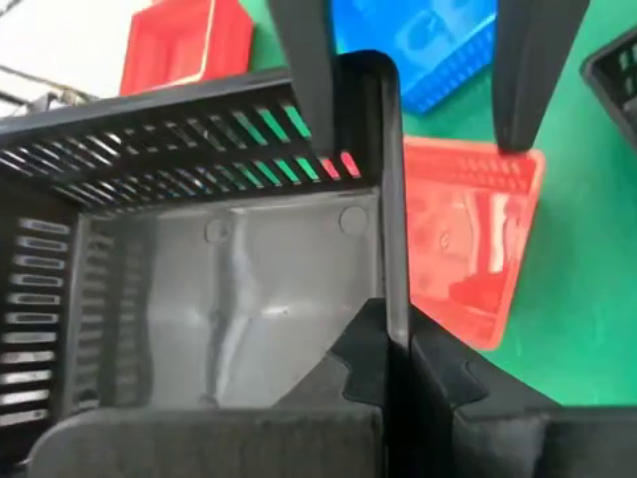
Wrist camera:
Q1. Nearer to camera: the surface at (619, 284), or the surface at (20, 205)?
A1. surface at (20, 205)

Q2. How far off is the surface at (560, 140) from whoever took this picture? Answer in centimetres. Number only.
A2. 27.0

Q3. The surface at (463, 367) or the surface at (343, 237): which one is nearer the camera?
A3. surface at (463, 367)

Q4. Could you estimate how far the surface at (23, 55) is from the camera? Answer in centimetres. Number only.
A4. 311.3

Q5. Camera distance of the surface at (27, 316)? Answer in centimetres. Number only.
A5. 18.3

